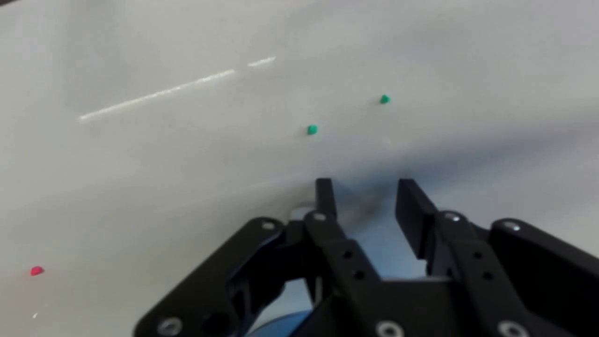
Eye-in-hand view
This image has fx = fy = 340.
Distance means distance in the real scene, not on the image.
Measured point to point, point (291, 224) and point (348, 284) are 0.048 m apart.
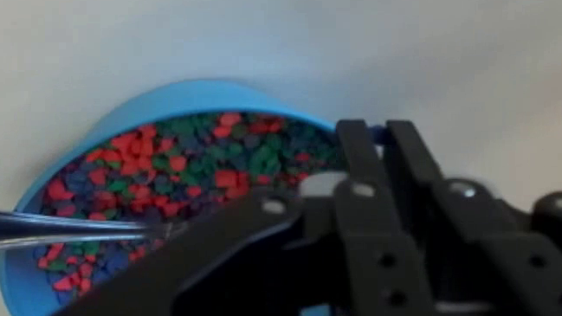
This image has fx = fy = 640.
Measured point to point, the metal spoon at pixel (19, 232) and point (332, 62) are 0.161 m apart.
